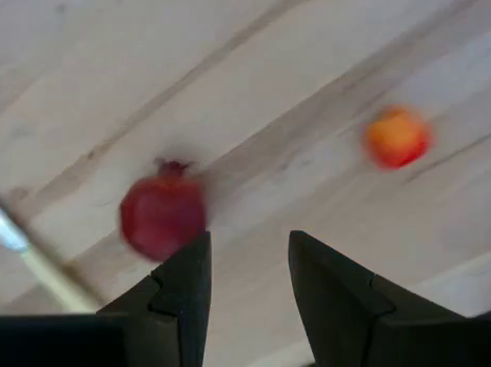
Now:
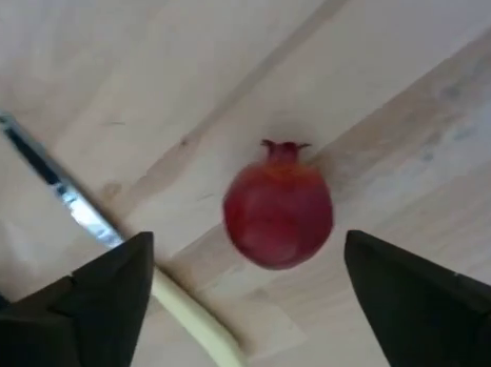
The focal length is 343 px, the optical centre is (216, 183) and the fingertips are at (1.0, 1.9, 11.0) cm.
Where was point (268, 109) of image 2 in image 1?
[163, 132]
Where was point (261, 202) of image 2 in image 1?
[151, 210]
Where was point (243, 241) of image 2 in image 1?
[135, 240]
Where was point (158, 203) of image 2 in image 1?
[63, 208]
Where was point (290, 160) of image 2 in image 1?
[176, 176]
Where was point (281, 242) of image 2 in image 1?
[166, 242]
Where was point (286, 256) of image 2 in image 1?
[170, 252]
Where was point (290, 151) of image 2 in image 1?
[176, 170]
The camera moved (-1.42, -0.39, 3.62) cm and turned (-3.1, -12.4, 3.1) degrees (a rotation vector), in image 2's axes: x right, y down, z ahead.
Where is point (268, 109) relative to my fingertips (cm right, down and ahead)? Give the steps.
In image 1: (163, 132)
Lens distortion: small
With the camera's turn undone = (163, 132) rotated by (3.1, 12.4, -3.1) degrees = (234, 114)
Disparity in x = 234 - 268 = -34 px
Pixels from centre = 234 - 216 = 18 px
Depth = (focal length × move right - pixels from centre × move ahead) / disparity = (343 × (-1.42) - 18 × 3.62) / (-34) = (-487.06 - 65.16) / (-34) = -552.22 / (-34) = 16.2 cm
Right of the camera = (x - centre x) × depth / focal length = (268 - 216) × 16.2 / 343 = 2.5 cm
Down from the camera = (y - centre y) × depth / focal length = (109 - 183) × 16.2 / 343 = -3.5 cm
From the fingertips = (right, down, depth) - fingertips = (2.5, -3.5, 16.2) - (1.0, 1.9, 11.0) = (1.5, -5.4, 5.2) cm
Between the fingers? no
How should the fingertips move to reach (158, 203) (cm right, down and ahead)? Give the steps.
In image 1: (63, 208)
Lens distortion: small
With the camera's turn undone = (63, 208) rotated by (3.1, 12.4, -3.1) degrees = (147, 194)
Disparity in x = 147 - 158 = -11 px
Pixels from centre = 147 - 216 = -69 px
Depth = (focal length × move right - pixels from centre × move ahead) / disparity = (343 × (-1.42) - (-69) × 3.62) / (-11) = (-487.06 - (-249.78)) / (-11) = -237.28 / (-11) = 21.6 cm
Right of the camera = (x - centre x) × depth / focal length = (158 - 216) × 21.6 / 343 = -3.7 cm
Down from the camera = (y - centre y) × depth / focal length = (203 - 183) × 21.6 / 343 = 1.3 cm
From the fingertips = (right, down, depth) - fingertips = (-3.7, 1.3, 21.6) - (1.0, 1.9, 11.0) = (-4.7, -0.6, 10.6) cm
Between the fingers? no
